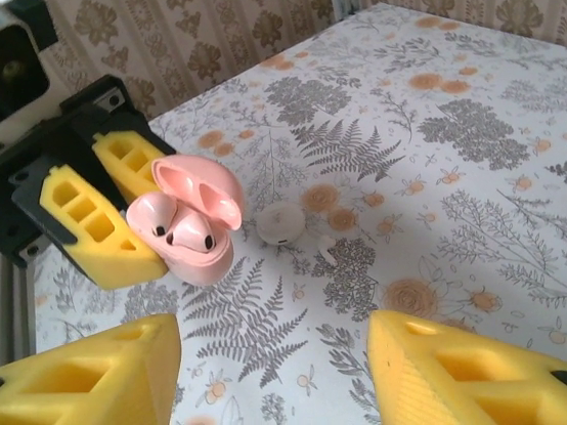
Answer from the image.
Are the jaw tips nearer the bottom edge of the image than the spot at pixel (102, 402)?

no

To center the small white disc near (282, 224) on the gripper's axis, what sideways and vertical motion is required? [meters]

right 0.014 meters, then down 0.134 meters

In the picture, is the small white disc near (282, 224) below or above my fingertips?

above

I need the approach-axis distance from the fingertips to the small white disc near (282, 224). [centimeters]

roughly 26.5 centimeters

